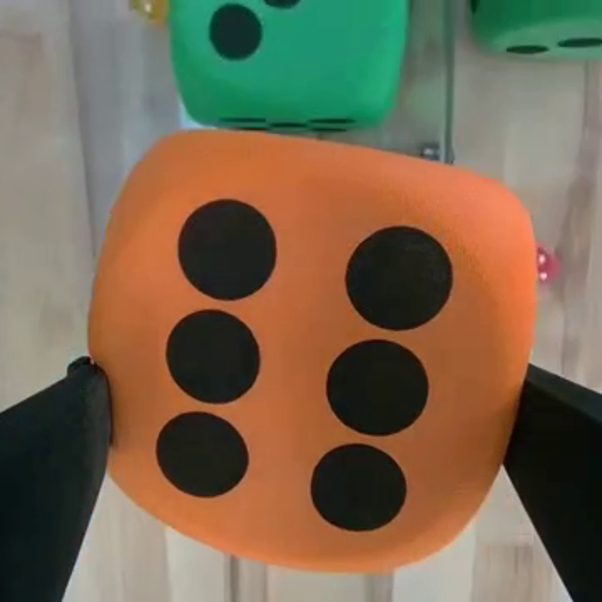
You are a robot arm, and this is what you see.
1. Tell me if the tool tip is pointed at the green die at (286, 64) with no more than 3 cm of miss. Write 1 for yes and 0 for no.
0
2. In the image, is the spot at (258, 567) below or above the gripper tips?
below
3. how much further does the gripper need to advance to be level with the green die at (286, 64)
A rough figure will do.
~0.09 m
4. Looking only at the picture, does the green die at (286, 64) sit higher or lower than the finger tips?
higher
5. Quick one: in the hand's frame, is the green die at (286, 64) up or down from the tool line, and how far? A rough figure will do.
up: 0.07 m
